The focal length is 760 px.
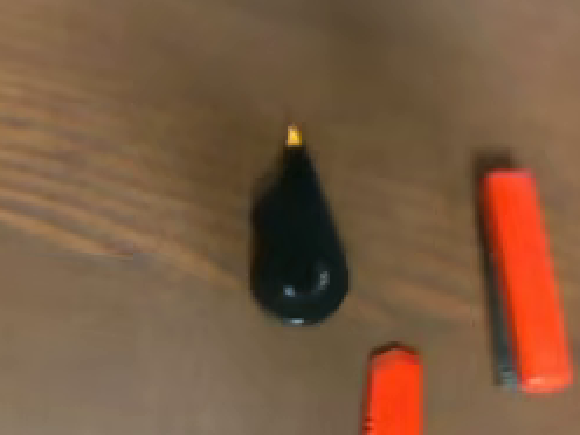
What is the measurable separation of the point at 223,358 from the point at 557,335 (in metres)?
0.151

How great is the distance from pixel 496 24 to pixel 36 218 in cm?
26.2

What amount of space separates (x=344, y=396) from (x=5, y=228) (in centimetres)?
18.0

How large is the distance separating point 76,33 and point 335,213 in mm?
163

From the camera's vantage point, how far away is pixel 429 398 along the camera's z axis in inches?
14.14

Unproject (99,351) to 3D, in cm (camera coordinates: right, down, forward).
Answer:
(-8.8, 6.2, 35.1)

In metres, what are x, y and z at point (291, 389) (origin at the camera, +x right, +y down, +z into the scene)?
(0.000, 0.080, 0.354)

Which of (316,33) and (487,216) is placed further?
(316,33)

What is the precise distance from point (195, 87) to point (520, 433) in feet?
0.765

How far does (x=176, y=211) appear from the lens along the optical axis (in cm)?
37.2

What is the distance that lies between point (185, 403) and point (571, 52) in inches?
10.83

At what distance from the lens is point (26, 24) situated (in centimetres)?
39.1

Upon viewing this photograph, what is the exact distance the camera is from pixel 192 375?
0.352 meters

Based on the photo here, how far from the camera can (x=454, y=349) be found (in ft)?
1.203

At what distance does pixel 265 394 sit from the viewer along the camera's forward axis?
353 mm

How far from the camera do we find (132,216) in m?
0.369

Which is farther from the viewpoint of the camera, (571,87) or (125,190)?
(571,87)

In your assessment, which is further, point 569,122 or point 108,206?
point 569,122

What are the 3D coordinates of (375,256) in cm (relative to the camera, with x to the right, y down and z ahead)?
(4.2, 1.9, 37.5)

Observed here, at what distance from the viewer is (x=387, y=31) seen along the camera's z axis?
1.339ft

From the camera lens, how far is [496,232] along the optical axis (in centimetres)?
35.1
